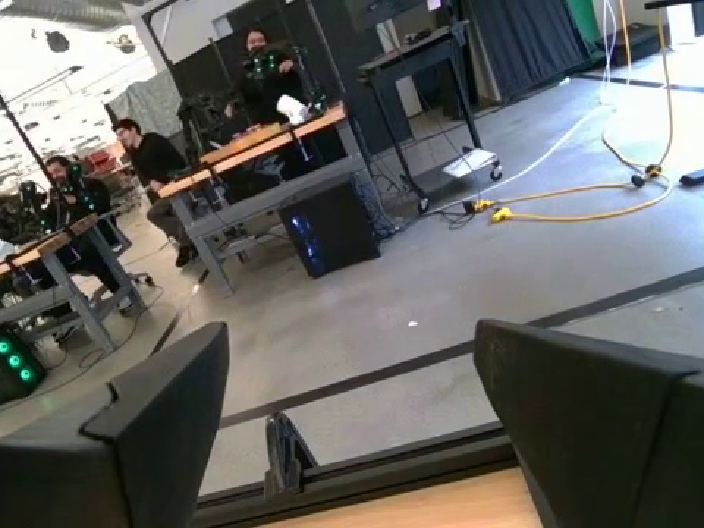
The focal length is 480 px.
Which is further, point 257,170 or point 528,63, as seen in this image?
point 528,63

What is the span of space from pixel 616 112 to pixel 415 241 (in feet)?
5.751

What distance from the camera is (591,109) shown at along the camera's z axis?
3.626 metres

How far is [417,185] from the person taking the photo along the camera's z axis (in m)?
3.301

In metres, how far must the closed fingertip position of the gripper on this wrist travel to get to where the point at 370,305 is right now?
2.257

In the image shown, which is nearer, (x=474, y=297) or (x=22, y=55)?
(x=474, y=297)

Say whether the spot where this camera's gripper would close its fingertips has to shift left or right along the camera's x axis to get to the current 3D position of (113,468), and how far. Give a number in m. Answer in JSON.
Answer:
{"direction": "left", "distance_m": 0.031}

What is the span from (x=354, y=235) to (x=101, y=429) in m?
2.750

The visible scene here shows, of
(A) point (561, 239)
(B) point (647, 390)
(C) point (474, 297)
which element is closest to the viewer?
(B) point (647, 390)

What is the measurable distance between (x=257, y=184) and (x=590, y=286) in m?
1.974

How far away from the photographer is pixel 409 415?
5.294ft

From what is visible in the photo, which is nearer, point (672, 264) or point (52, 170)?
point (672, 264)

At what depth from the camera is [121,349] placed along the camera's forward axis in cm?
311.8

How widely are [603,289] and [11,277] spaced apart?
3612 millimetres

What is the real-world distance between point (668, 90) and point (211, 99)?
9.366 ft

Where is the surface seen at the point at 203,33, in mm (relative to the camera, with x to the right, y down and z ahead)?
(-1317, -2040, 4088)

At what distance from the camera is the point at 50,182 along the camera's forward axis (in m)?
3.126

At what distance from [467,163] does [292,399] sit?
6.554ft

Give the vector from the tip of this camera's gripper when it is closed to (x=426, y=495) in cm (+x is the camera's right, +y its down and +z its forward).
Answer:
(4.4, 12.5, 18.9)

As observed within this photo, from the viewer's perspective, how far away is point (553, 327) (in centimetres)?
174.1

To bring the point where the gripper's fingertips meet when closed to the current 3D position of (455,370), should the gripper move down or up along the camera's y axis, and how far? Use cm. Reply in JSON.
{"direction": "down", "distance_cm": 36.0}

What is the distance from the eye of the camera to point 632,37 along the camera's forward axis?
4147mm

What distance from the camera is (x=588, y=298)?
1.799m

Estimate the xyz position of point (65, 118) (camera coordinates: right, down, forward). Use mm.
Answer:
(-2681, -1365, 4220)

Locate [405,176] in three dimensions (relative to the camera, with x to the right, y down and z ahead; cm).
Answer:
(35.1, -58.6, 324.1)

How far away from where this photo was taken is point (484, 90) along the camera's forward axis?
4.840 meters

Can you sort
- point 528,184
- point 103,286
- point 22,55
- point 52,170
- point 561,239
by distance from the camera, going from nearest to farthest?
point 561,239 → point 528,184 → point 52,170 → point 103,286 → point 22,55
